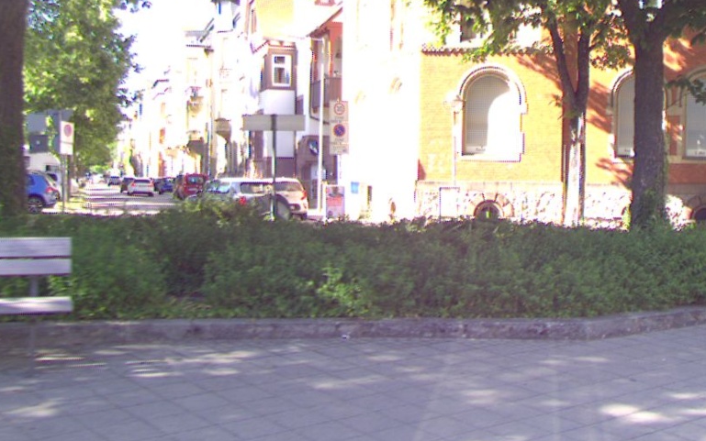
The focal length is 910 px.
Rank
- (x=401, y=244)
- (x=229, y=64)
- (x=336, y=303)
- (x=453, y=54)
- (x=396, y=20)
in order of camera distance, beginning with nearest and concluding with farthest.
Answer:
(x=336, y=303), (x=401, y=244), (x=453, y=54), (x=396, y=20), (x=229, y=64)

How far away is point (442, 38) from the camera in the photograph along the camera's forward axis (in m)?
27.1

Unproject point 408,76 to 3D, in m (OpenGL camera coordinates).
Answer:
(1.74, 4.34, -28.30)

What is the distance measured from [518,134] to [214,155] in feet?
173

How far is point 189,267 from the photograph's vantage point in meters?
9.53

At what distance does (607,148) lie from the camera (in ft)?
88.3

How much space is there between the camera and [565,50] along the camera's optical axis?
78.0 ft

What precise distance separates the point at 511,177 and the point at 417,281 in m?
19.4

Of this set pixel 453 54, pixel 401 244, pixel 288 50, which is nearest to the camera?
pixel 401 244

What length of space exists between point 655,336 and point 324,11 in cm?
4341

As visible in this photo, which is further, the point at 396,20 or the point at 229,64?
the point at 229,64

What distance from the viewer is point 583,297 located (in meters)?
8.08

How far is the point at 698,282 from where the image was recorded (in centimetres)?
911

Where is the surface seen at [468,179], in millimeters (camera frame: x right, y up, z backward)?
(3489, 1195, -27176)

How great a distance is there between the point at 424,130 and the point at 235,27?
37.7m

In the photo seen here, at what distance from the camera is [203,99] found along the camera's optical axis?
7756 centimetres

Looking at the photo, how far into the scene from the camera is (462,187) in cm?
2714

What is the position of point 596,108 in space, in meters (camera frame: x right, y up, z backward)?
(7.34, 3.24, -26.93)

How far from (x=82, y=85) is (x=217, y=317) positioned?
115 ft

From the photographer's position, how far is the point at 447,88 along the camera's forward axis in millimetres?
27149

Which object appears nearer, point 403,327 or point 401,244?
point 403,327

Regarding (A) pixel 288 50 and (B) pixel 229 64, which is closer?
(A) pixel 288 50

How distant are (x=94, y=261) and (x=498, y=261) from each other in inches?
140
